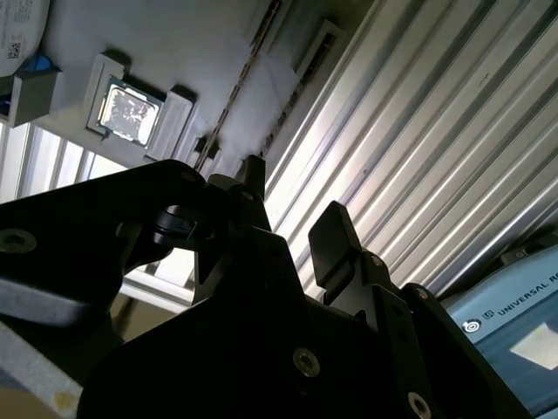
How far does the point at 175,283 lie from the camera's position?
330 mm

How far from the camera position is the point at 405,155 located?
267 millimetres

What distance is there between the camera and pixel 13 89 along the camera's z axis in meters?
0.201

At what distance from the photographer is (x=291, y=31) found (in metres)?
0.218

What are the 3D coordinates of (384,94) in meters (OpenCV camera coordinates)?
(0.076, -0.081, 0.244)

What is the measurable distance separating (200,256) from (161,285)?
0.249 meters

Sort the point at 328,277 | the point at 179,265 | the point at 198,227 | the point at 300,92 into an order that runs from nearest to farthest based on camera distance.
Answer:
the point at 198,227 → the point at 328,277 → the point at 300,92 → the point at 179,265

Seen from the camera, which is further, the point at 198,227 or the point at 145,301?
the point at 145,301

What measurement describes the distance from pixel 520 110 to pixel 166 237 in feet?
0.887

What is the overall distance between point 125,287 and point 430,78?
316mm

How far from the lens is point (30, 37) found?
0.202 m

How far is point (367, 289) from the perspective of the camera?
100 millimetres

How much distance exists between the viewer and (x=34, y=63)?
0.217 metres

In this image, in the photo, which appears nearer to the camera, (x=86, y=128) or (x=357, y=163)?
(x=86, y=128)

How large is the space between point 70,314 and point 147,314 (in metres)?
0.320

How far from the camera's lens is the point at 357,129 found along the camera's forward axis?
25.6 centimetres

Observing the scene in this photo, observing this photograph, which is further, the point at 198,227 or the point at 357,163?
the point at 357,163

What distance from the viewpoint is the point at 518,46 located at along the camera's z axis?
0.228 m

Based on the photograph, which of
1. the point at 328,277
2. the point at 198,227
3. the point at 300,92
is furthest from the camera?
the point at 300,92

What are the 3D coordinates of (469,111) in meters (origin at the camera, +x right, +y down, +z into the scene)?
(0.140, -0.071, 0.250)

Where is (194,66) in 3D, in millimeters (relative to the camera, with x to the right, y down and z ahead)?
(-55, -94, 227)

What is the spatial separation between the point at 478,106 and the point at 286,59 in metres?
0.144

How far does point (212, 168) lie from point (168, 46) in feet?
0.287
